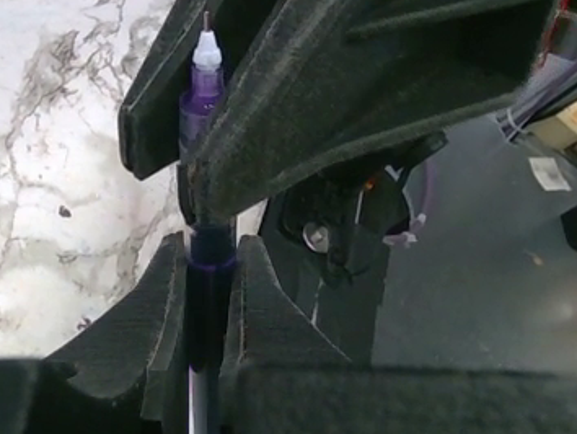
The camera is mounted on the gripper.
What depth does the camera see the surface at x=497, y=167 at?
(A) 415 mm (B) 214 mm (C) 801 mm
(C)
Please report the distance between the lens and the surface at x=390, y=5.
(A) 107 mm (B) 406 mm (C) 260 mm (D) 166 mm
(A)
If I drew a straight line from the surface at x=548, y=214 to the surface at x=390, y=5, how long would it be?
(A) 516 mm (B) 774 mm
(B)
